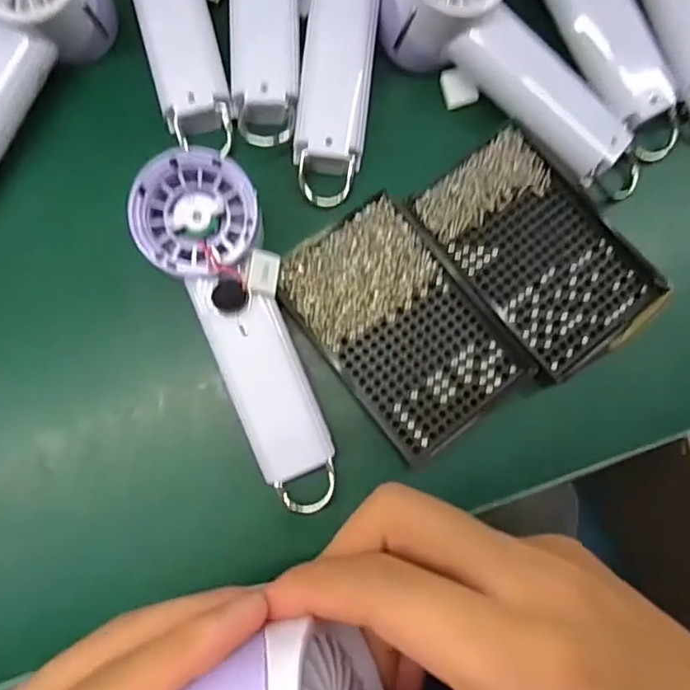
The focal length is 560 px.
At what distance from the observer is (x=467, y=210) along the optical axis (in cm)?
32.8

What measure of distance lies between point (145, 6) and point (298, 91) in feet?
0.332

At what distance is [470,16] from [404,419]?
0.228 meters

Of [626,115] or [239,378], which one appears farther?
[626,115]

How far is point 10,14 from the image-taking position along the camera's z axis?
29.5cm

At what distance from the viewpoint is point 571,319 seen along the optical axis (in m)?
0.325

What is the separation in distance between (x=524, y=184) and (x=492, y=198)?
0.021 meters

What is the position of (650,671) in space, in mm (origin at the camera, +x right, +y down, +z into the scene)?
(74, 79, 140)

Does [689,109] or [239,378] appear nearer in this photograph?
[239,378]

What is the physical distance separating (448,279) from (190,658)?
0.768 ft

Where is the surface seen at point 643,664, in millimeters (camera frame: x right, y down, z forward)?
(73, 77, 140)

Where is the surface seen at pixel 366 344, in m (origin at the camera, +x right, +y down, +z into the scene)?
(0.012, -0.001, 0.322)

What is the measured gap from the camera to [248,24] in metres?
0.325

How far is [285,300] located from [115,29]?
20.8cm

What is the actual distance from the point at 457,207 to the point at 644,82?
13.4 centimetres

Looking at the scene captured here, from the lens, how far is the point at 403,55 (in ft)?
1.104

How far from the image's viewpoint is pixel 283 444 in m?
0.304

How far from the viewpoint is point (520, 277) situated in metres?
0.327

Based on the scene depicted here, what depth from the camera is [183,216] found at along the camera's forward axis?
0.944 ft

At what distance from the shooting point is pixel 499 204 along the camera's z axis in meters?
0.330
